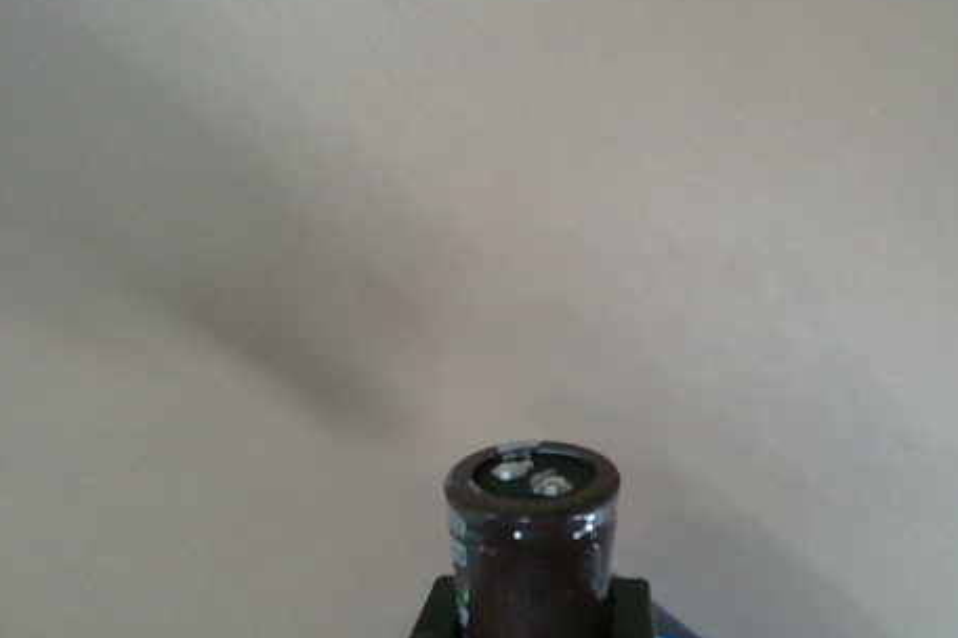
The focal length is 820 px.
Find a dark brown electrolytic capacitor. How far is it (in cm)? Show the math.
Position in the image: (530, 504)
Edge pixels: (465, 631), (606, 631)
Size in the image = 606 - 465 = 141 px
Real size ≈ 2.5 cm
Depth = focal length * real size / size in the image = 820 * 2.5 / 141 = 14.5 cm
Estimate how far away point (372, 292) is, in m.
0.240
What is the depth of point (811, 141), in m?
0.246
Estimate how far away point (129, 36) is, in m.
0.213
